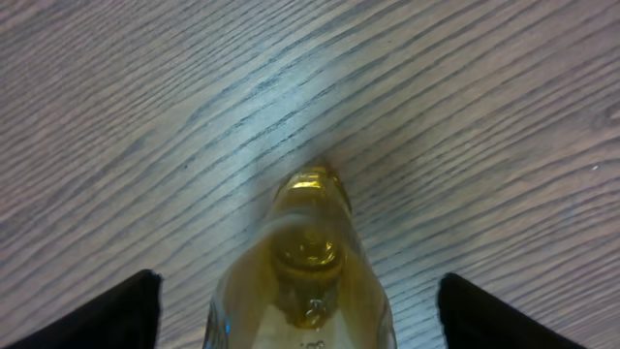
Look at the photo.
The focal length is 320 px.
How much distance separates the camera from point (100, 109) (inches)?
7 inches.
How much distance separates the camera from point (386, 152) (inches)?
7 inches.
distance from camera to point (321, 122) (inches)?
7 inches.
What is the distance between the camera and point (293, 84) (inches)?
7 inches.
Give me the depth of point (226, 233). Give it in inches.
8 inches.
